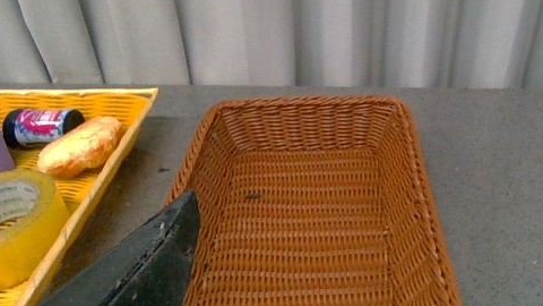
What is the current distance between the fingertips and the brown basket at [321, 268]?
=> Around 32.5 centimetres
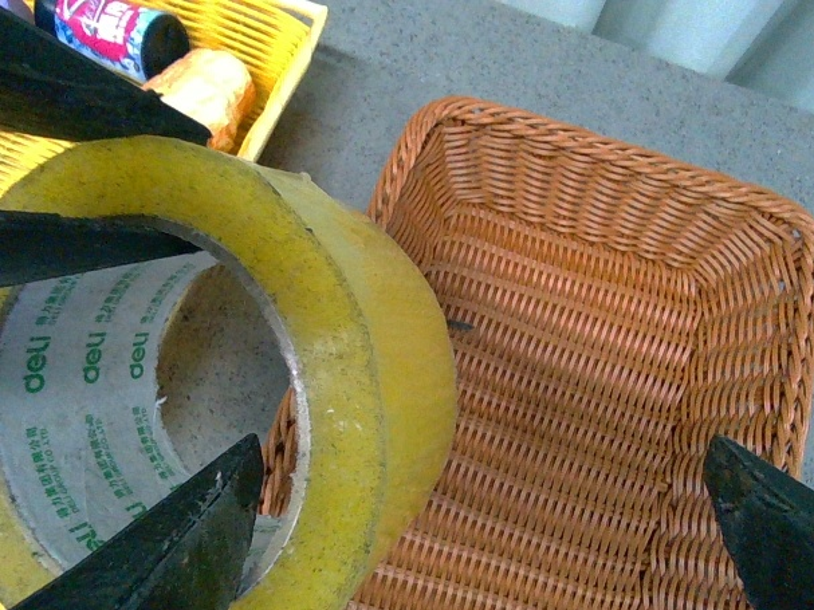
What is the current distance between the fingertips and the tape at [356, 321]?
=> Around 3.2 centimetres
